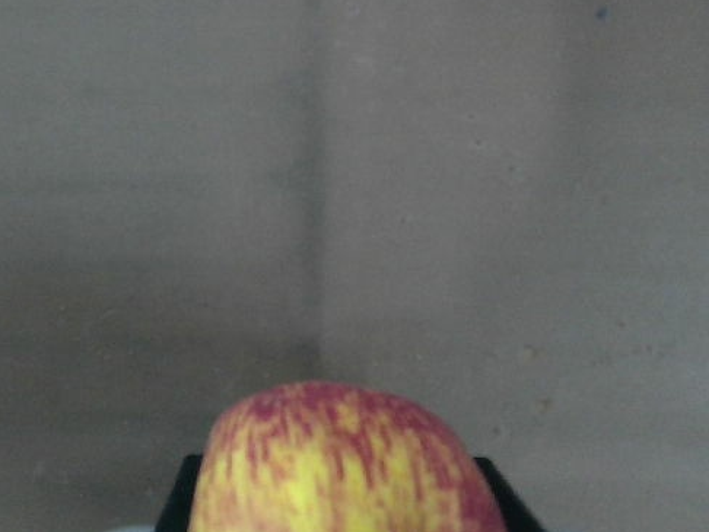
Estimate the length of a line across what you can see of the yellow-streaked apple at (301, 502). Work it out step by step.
Actual size ≈ 5.0 cm
Edge pixels: (193, 502), (495, 502)
Size in pixels = 495 - 193 = 302 px
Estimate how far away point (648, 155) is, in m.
0.157
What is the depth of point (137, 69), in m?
0.154
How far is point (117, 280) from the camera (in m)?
0.165
